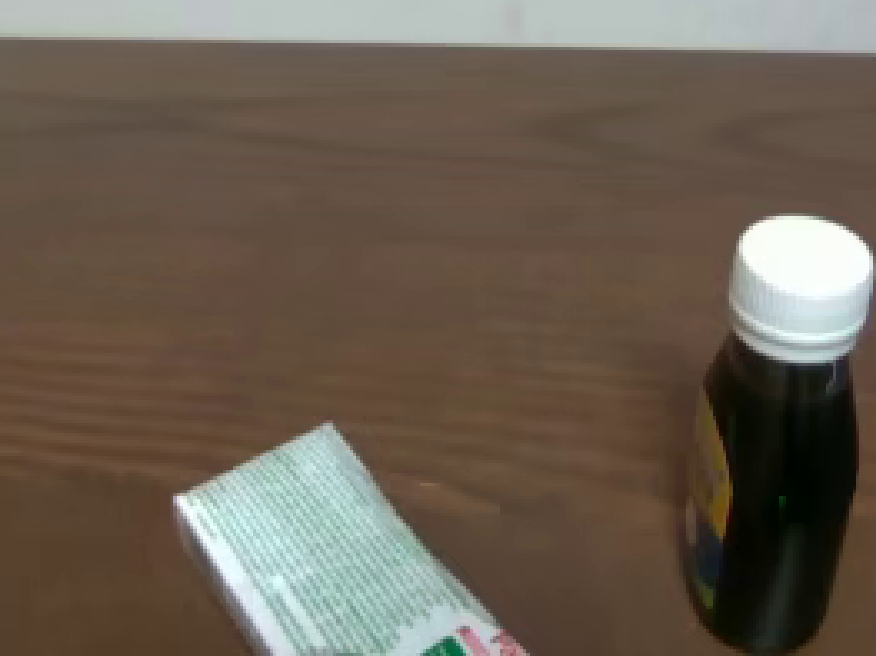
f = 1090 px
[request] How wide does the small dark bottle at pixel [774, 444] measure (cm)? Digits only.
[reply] 3.6
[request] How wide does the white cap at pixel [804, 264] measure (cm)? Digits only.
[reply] 2.8
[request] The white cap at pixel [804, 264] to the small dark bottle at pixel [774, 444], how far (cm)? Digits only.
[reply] 4.3
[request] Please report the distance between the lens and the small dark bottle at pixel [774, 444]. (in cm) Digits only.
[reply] 24.3
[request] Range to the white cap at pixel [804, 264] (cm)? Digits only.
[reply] 23.0
